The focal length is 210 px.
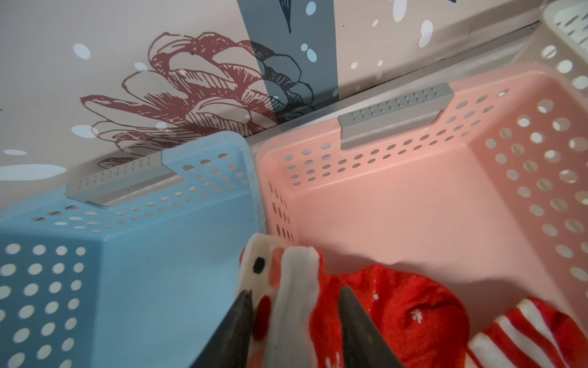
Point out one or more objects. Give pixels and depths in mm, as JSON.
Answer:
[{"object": "snowflake sock", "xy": [397, 303], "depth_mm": 154}]

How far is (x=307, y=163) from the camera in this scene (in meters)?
0.171

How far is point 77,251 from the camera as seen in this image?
0.203 metres

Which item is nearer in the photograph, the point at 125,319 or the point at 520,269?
the point at 520,269

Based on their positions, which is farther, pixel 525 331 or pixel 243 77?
pixel 243 77

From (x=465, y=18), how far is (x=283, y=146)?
0.287 m

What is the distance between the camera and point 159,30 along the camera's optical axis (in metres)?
0.168

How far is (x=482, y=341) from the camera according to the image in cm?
12.6

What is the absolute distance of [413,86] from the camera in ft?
0.798

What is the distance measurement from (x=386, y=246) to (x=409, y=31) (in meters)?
0.230

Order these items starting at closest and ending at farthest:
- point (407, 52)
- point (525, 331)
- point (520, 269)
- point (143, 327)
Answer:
point (525, 331)
point (520, 269)
point (143, 327)
point (407, 52)

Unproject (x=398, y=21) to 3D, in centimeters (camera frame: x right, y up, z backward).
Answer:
(11.7, 16.4, -22.8)

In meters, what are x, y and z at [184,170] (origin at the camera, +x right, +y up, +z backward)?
(-0.087, 0.007, -0.167)

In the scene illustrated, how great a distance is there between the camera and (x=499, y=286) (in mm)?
165

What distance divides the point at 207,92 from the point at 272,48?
0.081 meters

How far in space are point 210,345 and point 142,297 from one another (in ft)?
0.635

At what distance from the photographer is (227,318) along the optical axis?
0.246 ft

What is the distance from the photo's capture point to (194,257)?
0.208 m
